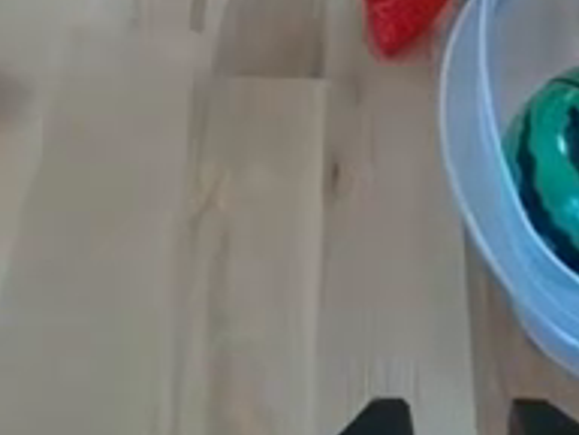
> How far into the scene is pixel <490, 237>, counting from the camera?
9.8 inches
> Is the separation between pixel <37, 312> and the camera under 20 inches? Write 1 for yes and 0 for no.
1
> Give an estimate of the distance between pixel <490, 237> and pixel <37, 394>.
5.0 inches
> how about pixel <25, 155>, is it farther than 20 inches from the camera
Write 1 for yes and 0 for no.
0
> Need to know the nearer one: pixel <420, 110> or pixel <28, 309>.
pixel <28, 309>
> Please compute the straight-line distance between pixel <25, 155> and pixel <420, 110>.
5.0 inches
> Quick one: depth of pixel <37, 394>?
10.5 inches
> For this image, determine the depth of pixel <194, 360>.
10.7 inches
